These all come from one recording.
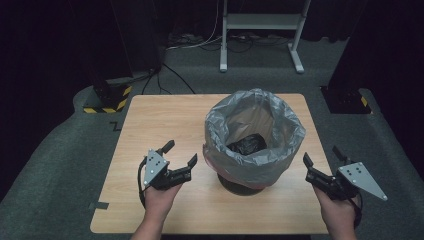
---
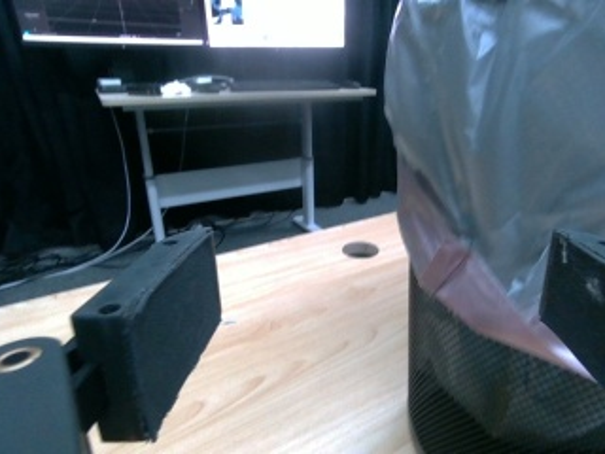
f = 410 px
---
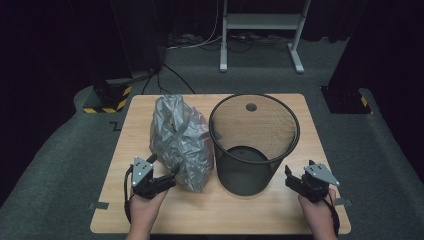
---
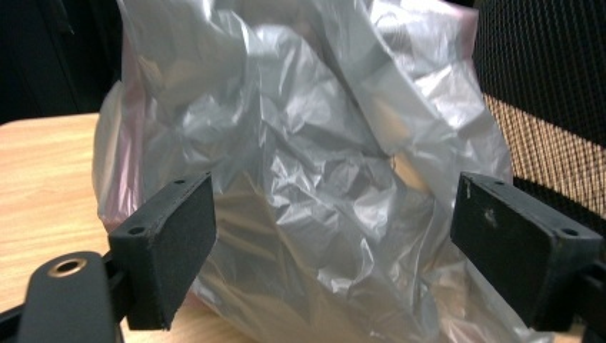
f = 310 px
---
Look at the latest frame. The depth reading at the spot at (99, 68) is 5.8 ft.
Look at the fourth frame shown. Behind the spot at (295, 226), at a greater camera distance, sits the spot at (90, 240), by 0.5 ft.
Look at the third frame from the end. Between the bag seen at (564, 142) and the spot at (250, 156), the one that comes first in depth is the bag seen at (564, 142).
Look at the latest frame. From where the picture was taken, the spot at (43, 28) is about 3.6 ft away.
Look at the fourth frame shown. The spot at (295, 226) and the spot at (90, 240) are 0.8 ft apart.
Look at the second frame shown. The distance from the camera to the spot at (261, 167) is 6.6 ft.
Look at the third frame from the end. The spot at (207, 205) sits 7.3 ft from the camera.
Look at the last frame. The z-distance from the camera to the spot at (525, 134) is 1.6 ft.
